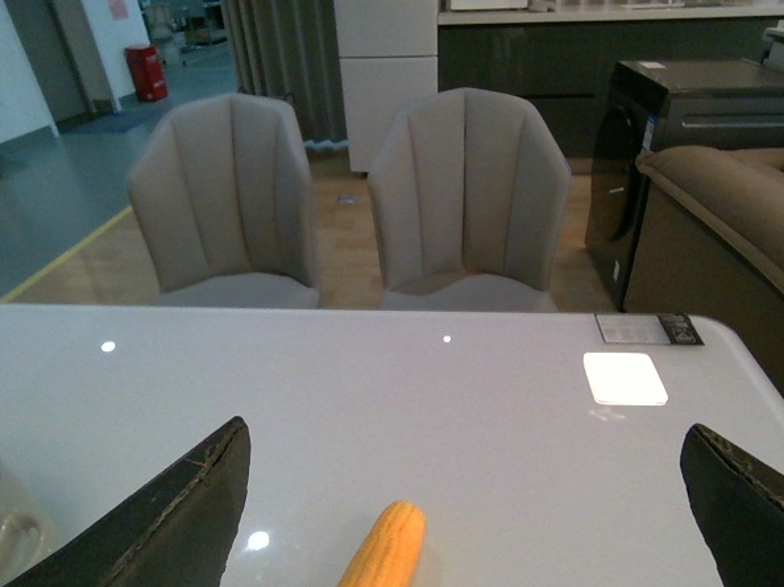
[request] Compute the lateral displacement of the corn from the center of the fingertips. A rough figure will do. Answer in a sentence.
[reply] For the fingers to line up with the corn, the hand should shift 5 cm left.
[request] How much further along its pointing direction must the tool tip go to reach the level of the corn? A rough figure will do. Answer in a sentence.
[reply] Along where the gripper points, the separation between its tips and the corn is 17 cm.
